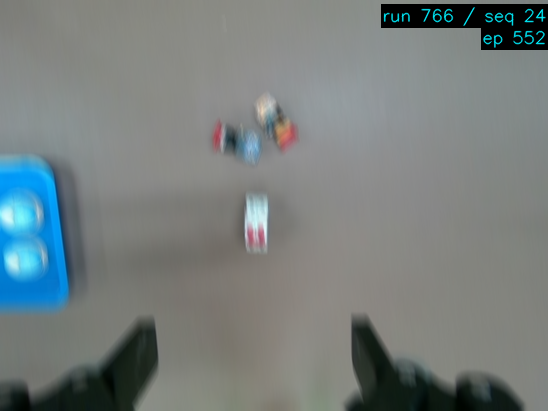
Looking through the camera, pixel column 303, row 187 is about 58.1 centimeters away.
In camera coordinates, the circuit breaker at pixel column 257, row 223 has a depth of 52.9 centimeters.
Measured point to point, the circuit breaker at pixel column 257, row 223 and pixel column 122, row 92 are 31.4 centimeters apart.
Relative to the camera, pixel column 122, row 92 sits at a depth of 55.1 centimeters.
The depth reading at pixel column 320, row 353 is 64.3 centimeters.
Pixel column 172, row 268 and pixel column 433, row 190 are 49.1 centimeters apart.
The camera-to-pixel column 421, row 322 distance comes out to 63.1 centimeters.
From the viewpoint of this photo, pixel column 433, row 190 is 58.2 centimeters away.
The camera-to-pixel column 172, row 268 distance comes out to 61.0 centimeters.
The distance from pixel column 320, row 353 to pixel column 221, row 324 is 20.1 centimeters.
